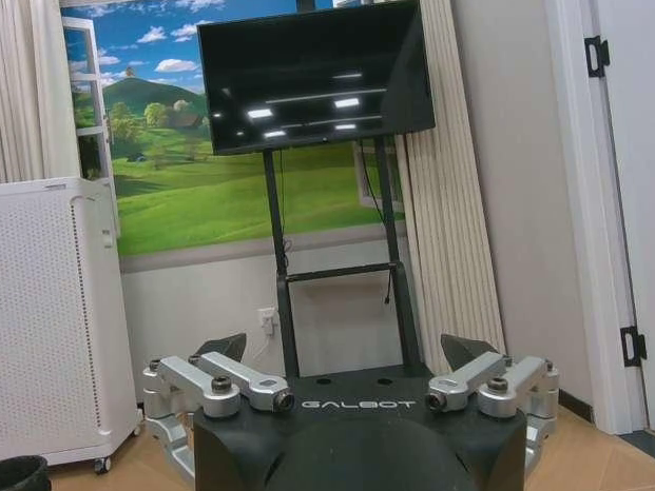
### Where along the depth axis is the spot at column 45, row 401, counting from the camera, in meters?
about 1.426 meters

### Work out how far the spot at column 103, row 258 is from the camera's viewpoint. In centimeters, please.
about 158.4 centimeters

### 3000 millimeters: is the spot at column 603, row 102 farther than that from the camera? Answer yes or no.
no

